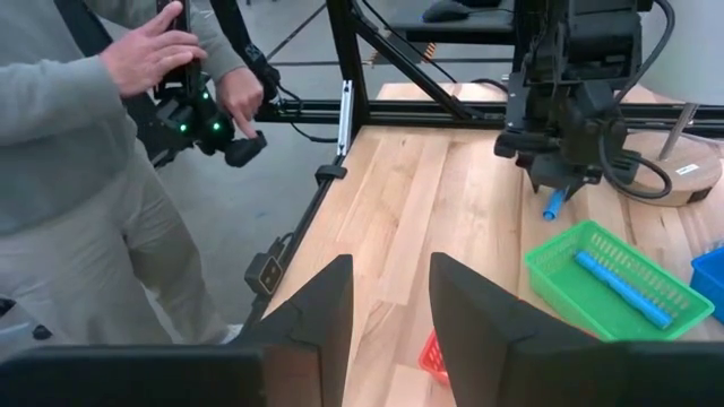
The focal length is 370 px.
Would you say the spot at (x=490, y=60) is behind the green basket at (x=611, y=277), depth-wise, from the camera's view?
yes
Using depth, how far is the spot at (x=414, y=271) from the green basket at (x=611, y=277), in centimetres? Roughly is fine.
25 cm
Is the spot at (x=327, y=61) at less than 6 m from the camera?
yes
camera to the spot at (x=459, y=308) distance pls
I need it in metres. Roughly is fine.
0.08 m
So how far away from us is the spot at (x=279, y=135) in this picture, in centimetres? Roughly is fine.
240 cm
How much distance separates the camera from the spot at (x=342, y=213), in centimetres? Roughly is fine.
63 cm
